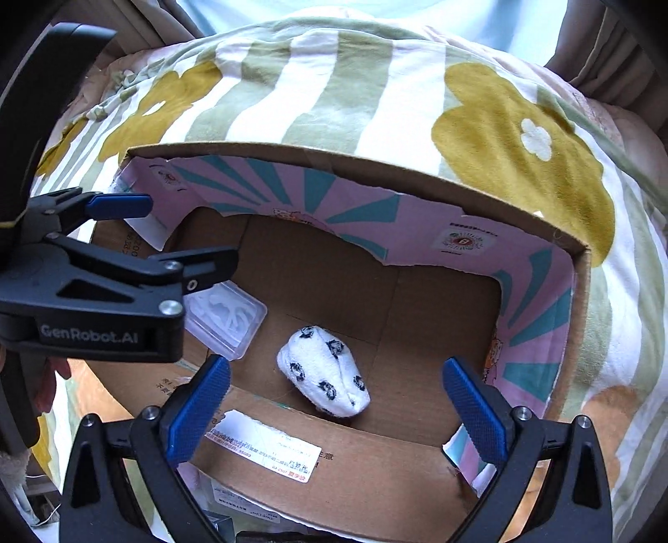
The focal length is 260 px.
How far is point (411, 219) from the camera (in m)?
0.119
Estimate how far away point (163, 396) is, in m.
0.135
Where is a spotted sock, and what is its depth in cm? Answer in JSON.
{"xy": [324, 372], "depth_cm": 15.6}
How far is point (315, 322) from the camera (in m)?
0.194
